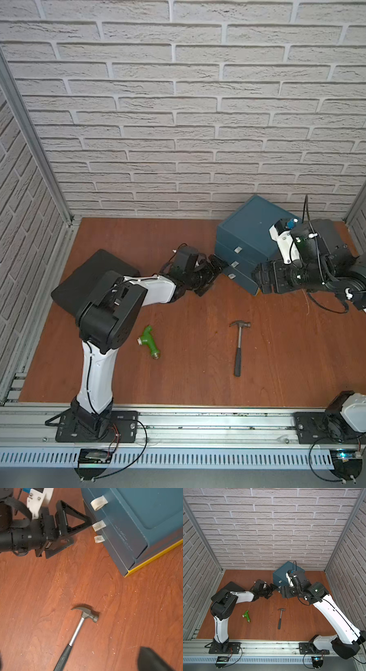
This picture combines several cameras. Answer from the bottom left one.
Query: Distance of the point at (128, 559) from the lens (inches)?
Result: around 11.5 in
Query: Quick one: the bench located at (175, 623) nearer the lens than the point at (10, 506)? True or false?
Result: false
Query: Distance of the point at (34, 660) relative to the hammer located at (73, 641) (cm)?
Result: around 10.3 cm
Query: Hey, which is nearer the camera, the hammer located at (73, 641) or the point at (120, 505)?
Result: the point at (120, 505)
